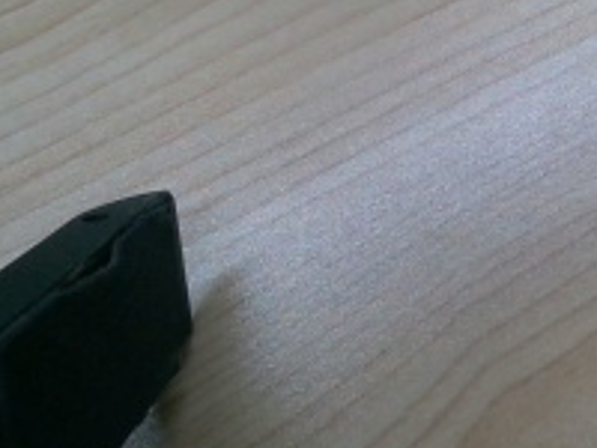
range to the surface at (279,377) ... 9.8cm
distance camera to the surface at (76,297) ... 7.1cm
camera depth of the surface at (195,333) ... 10.3cm
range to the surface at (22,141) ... 12.2cm
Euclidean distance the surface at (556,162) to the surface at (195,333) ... 6.3cm
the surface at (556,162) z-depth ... 10.2cm
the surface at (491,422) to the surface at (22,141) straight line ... 9.1cm
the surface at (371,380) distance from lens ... 9.5cm
